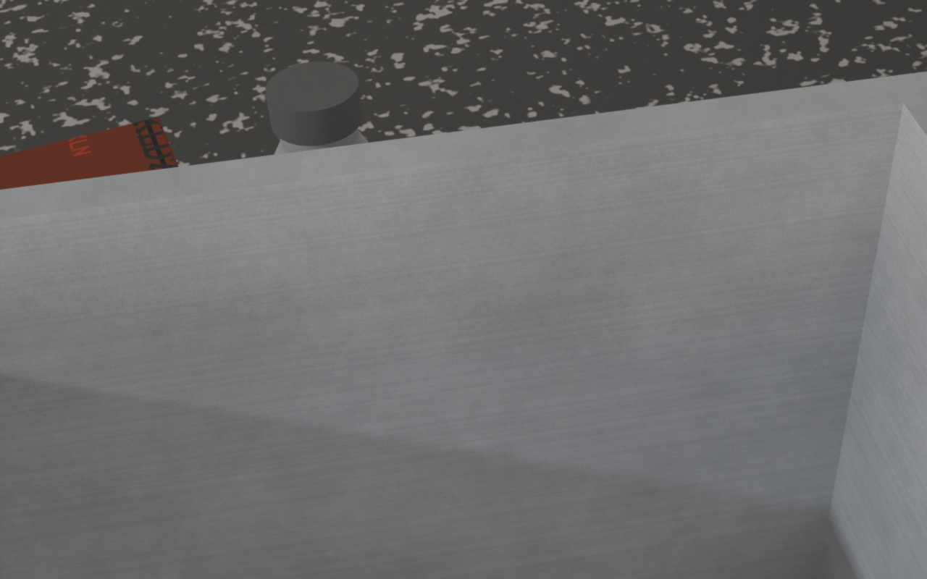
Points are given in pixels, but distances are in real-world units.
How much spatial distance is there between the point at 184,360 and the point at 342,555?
10.3cm

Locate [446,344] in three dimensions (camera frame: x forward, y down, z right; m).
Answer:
(0.404, 0.016, -0.005)

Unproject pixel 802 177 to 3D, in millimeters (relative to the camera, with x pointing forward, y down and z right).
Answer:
(383, -31, 95)

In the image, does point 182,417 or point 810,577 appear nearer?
point 182,417

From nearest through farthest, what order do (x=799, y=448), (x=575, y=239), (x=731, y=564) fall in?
1. (x=575, y=239)
2. (x=799, y=448)
3. (x=731, y=564)

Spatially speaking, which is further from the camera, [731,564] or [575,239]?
[731,564]

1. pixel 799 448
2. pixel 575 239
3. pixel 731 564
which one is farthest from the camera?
pixel 731 564

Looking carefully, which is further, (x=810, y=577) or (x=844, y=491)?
(x=810, y=577)

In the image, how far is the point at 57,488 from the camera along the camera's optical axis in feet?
1.38

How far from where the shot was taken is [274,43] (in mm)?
849

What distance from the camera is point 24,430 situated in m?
0.40

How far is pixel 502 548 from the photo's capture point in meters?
0.47

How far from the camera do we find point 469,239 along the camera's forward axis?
14.96 inches

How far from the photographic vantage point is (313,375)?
1.327ft

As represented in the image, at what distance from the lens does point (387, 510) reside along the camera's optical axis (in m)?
0.45

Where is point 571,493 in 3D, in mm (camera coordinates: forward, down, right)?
(455, 68, 36)

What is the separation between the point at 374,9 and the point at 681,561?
1.623 feet

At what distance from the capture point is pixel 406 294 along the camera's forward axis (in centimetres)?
38.9

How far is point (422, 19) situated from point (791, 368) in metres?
0.49

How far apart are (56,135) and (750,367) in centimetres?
49.3

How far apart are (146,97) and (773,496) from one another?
0.48 m

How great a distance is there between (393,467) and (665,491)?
0.310 ft

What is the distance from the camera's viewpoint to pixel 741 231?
1.287 feet
